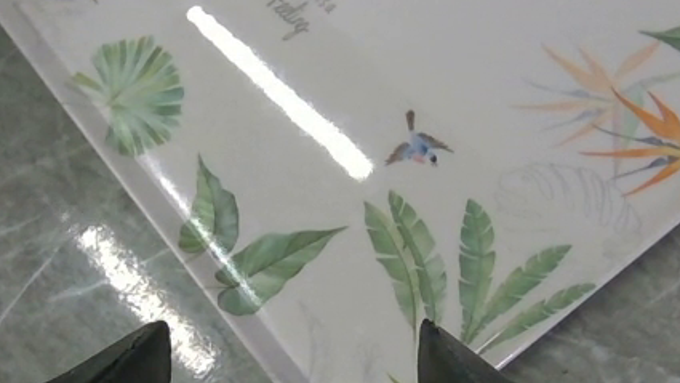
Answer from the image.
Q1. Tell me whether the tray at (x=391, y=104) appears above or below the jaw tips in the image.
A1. above

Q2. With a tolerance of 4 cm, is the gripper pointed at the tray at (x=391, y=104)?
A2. no

